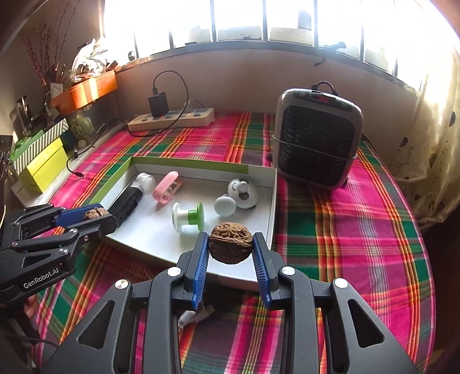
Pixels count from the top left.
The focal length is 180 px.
Query: gripper aperture needed for the pink clip?
Result: 0.026 m
Query: If you stretched a string from the boxy grilled heater at pixel (318, 127) straight to the pink clip at pixel (166, 188), how long would it be?
Result: 0.205 m
Query: Roughly how long would you say the pink clip is?
Result: 0.046 m
